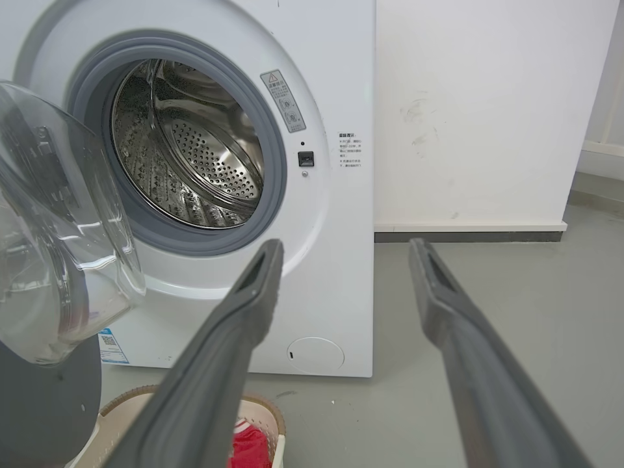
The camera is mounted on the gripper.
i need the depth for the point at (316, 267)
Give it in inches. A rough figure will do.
~21 inches

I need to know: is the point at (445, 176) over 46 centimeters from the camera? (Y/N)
Y

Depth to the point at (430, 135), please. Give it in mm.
~974 millimeters

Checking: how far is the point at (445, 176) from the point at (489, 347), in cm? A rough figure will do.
~106 centimeters

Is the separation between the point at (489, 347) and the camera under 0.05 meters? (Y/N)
N

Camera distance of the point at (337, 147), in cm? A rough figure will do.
~43 centimeters

